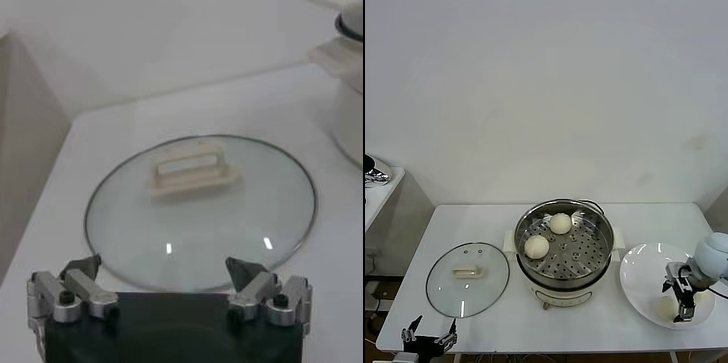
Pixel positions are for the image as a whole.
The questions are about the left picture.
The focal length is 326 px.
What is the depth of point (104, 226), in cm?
40.3
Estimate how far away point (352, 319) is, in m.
0.253
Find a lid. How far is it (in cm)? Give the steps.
Position in the image: (200, 213)
Endpoints: (86, 213), (314, 213)
Size in the image = 314 - 86 = 228 px
True size ~ 27.3 cm
Distance from the camera = focal length * true size / size in the image = 326 * 27.3 / 228 = 39.0 cm
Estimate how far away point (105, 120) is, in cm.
65.4
